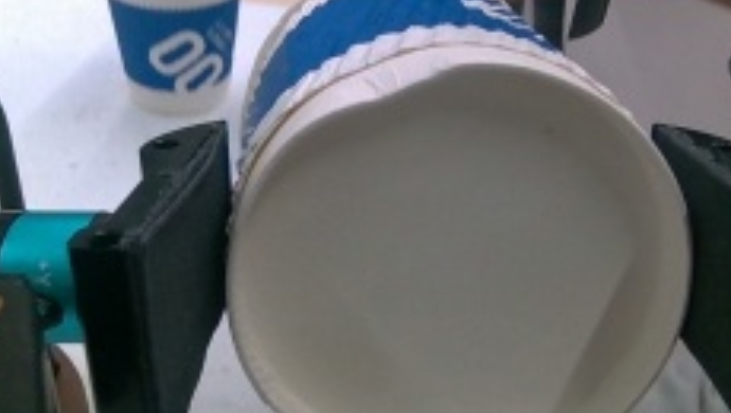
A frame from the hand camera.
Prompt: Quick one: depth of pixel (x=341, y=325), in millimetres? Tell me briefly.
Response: Pixel (x=341, y=325) sits about 87 millimetres away.

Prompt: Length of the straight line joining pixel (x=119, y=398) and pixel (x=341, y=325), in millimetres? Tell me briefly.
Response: My estimate is 27 millimetres.

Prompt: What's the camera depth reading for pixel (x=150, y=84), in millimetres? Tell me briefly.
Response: The camera is 377 millimetres from pixel (x=150, y=84).

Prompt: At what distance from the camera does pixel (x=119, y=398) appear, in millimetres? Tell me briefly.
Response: 78 millimetres or so.

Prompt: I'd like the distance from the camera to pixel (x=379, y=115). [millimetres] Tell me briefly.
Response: Its depth is about 77 millimetres.

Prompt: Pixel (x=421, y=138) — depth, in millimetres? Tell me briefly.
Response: It's about 79 millimetres away.

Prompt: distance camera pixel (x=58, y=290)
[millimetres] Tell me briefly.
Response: Roughly 78 millimetres.

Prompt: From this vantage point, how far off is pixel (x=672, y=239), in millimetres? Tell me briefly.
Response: Depth: 82 millimetres.

